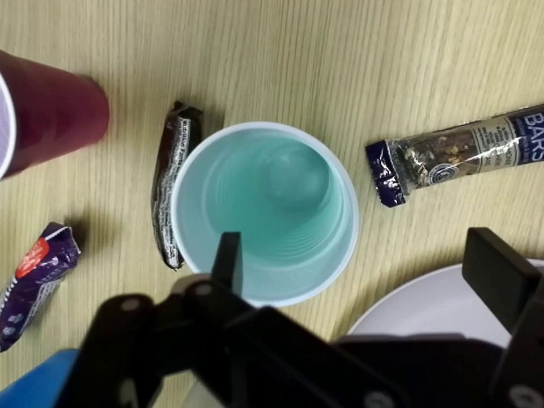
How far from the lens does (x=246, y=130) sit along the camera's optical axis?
0.194 meters

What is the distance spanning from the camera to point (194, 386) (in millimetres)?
359

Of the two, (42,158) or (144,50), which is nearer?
(42,158)

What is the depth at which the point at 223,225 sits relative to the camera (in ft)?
0.816

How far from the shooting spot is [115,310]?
0.105 m

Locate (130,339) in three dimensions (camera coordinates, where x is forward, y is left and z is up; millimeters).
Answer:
(95, 32, -31)

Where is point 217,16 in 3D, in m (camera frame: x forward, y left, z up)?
(0.303, 0.040, 0.137)

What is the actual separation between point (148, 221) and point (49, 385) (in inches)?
5.95

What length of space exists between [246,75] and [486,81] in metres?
0.168

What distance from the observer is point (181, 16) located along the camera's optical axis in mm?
307

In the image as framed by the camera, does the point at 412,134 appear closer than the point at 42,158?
No

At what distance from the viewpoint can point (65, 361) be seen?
36.2cm

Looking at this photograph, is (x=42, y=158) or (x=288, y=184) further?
(x=288, y=184)

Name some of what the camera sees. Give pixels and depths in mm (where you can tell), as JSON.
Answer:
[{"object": "table", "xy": [294, 45], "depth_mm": 299}, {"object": "dark-wrapped bar", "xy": [172, 181]}, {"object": "nut bar", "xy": [499, 141], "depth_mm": 268}]

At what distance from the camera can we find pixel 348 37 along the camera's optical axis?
293 mm

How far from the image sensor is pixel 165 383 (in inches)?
14.84

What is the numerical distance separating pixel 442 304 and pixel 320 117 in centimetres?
16.6

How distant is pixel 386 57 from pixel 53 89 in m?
0.218
